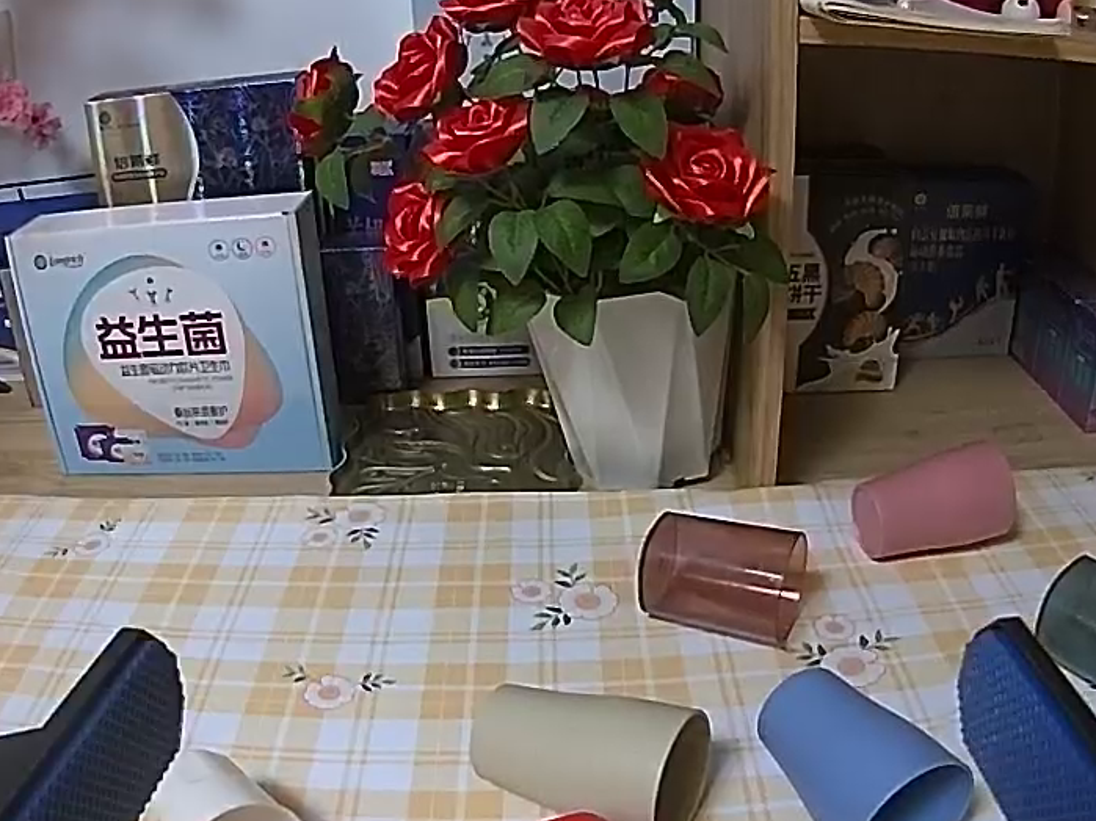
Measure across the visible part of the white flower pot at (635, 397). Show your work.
Physical span ≈ 13.4 cm
Opposite edges: (554, 400), (725, 383)
Span in pixels = √((725 − 554)² + (400 − 383)²) = 172 px
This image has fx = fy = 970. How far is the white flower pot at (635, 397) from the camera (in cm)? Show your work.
Distance from the camera = focal length × physical span ÷ span in pixels = 970 × 13.4 ÷ 172 = 75.6 cm
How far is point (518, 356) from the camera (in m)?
0.99
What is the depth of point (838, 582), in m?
0.63
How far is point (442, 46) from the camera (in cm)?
60.8
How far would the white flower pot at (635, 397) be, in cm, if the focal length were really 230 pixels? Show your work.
Distance from the camera = focal length × physical span ÷ span in pixels = 230 × 13.4 ÷ 172 = 17.9 cm
